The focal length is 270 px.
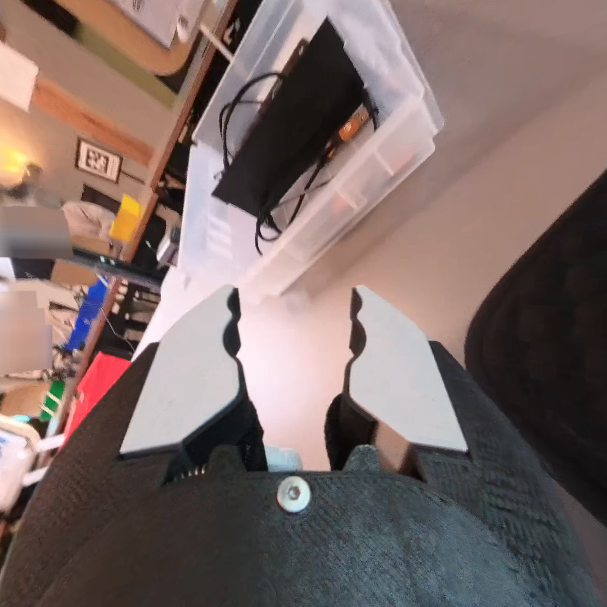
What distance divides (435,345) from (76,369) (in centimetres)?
252.5

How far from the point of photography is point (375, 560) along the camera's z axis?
4.1 centimetres

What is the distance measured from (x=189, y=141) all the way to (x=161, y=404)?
1.871 metres

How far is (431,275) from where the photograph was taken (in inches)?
6.87

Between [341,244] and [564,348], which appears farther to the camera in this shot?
[341,244]

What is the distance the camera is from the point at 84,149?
215.3 cm

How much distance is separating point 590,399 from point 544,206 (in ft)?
0.319

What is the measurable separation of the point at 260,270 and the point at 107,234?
2307 mm

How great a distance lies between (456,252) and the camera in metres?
0.168

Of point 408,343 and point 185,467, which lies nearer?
point 185,467

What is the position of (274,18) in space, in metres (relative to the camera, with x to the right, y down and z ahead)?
(-0.033, -0.315, 0.303)

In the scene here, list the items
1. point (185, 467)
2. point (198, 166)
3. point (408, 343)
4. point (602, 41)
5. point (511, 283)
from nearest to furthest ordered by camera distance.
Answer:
1. point (185, 467)
2. point (408, 343)
3. point (511, 283)
4. point (602, 41)
5. point (198, 166)

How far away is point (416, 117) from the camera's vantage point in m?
0.165

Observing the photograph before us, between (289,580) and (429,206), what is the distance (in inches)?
8.15

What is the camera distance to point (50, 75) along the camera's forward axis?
15.427 ft

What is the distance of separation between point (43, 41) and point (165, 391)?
7.716m

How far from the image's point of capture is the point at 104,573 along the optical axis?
39mm

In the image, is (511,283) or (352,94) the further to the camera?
(352,94)

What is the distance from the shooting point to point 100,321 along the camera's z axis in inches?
66.48

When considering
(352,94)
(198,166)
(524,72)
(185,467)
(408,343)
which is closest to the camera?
(185,467)

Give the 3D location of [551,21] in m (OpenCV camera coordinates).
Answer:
(0.149, -0.169, 0.170)

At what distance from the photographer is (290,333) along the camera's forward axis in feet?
0.850

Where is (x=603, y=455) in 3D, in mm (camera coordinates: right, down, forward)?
(99, 50, 91)
